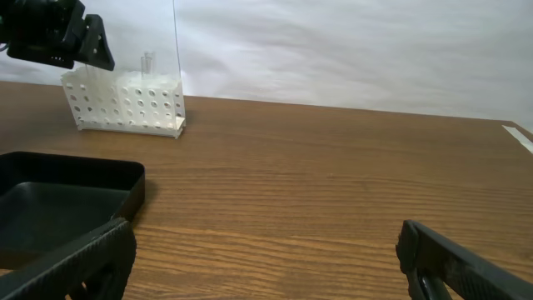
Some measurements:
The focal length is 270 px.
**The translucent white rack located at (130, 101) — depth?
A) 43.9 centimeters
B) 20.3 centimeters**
A

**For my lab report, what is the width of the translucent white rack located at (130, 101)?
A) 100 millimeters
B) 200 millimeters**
A

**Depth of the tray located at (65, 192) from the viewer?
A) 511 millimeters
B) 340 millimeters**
B

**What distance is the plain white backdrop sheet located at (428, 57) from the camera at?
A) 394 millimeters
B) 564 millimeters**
B

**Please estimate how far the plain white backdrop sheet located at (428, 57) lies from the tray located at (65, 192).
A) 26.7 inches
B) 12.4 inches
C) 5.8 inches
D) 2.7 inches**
A

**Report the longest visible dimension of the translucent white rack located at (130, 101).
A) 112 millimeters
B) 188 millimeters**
B

